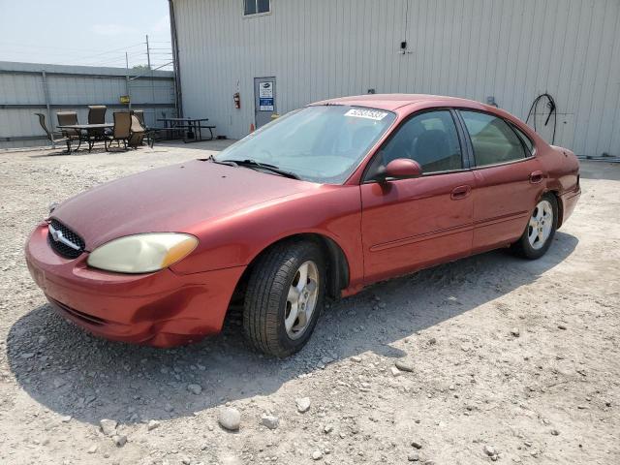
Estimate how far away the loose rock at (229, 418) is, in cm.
224.2
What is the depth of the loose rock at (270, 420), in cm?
225.4
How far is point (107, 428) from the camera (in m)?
2.188
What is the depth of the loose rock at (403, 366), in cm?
272.7
